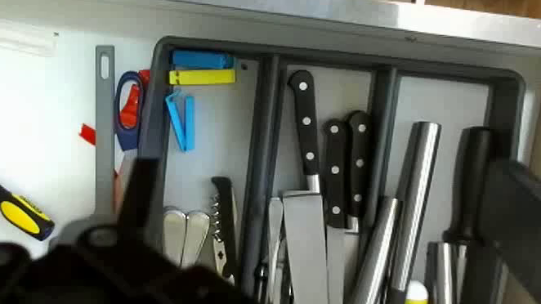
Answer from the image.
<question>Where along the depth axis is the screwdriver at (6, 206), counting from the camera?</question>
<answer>The screwdriver at (6, 206) sits about 606 mm away.</answer>
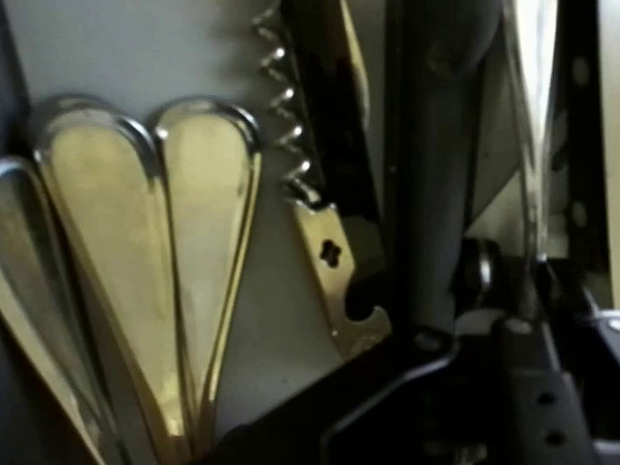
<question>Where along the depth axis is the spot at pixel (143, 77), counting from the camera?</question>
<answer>The spot at pixel (143, 77) sits about 156 mm away.</answer>
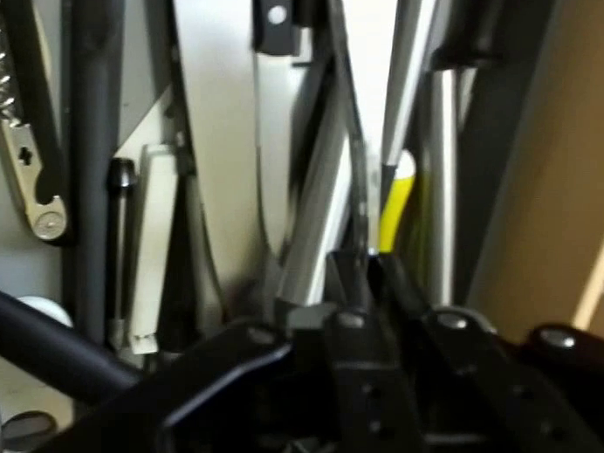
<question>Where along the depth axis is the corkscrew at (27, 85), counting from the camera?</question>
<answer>The corkscrew at (27, 85) sits about 257 mm away.</answer>
